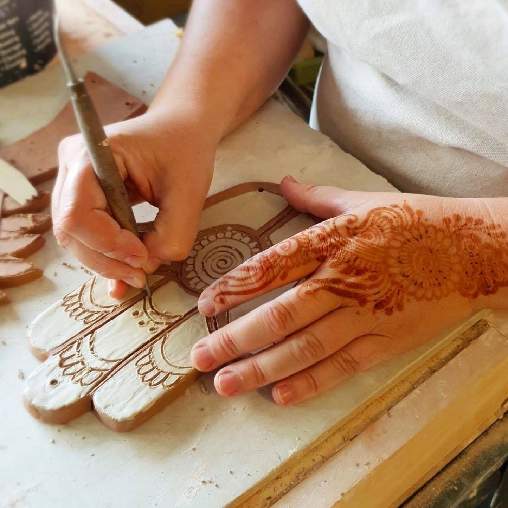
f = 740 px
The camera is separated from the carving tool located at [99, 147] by 0.36 m.
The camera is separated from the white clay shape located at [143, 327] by 0.41 m.
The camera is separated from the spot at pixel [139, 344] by 0.41 m.
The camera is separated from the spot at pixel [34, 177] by 0.49 m.
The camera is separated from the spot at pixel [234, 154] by 0.51 m.
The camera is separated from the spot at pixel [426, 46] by 0.41 m.
